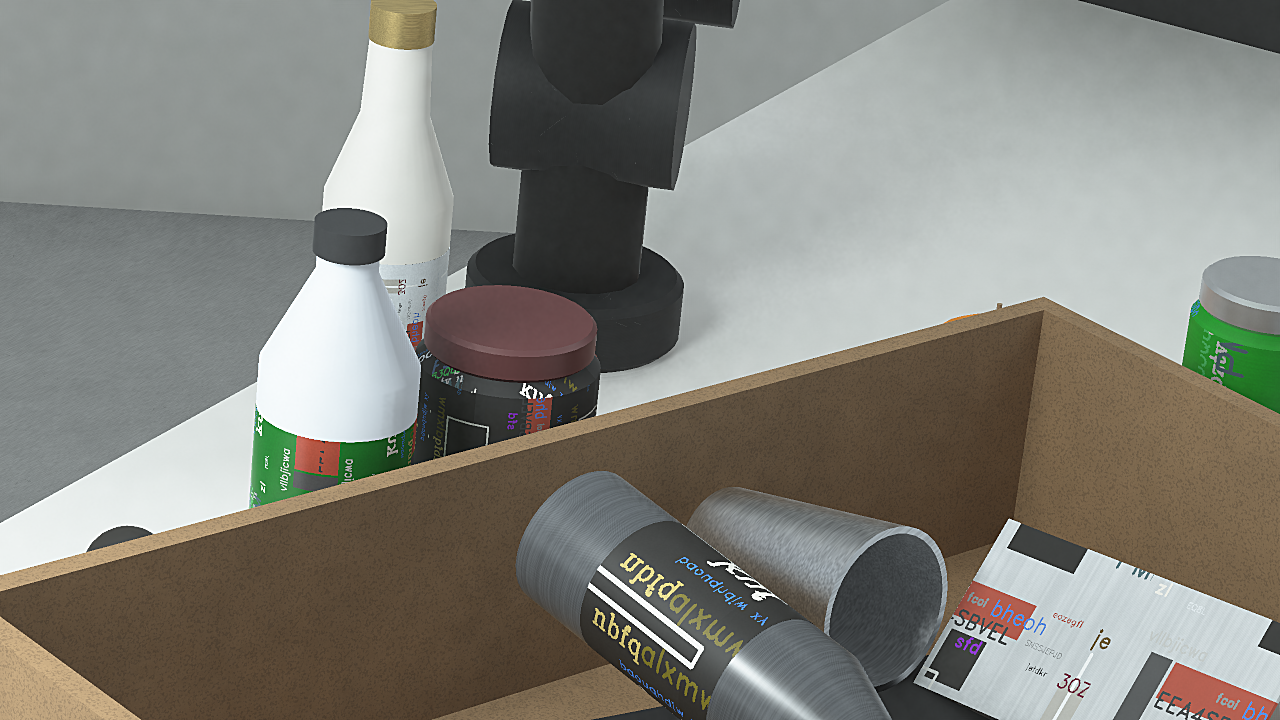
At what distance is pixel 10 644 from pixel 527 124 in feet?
1.98

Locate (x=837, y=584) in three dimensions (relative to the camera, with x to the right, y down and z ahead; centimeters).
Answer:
(8.0, 9.1, 175.6)

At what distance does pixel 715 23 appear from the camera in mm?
2264

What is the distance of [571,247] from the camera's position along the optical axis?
2168 mm

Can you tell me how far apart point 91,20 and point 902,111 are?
6.078 ft

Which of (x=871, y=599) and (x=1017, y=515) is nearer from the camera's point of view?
(x=871, y=599)

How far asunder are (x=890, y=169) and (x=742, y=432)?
0.62 m

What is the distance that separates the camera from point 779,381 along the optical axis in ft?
6.21

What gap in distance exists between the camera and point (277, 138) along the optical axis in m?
4.34

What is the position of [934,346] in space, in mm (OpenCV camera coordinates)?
(132, -6, 1953)

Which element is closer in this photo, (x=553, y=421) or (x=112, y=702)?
(x=112, y=702)

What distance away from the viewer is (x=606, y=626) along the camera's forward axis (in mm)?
1669

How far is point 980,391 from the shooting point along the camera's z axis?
6.517 feet

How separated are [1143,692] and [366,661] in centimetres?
31.8

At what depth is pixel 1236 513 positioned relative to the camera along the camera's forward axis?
1.93m

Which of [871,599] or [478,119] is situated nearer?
[871,599]

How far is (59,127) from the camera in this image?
4.32 meters
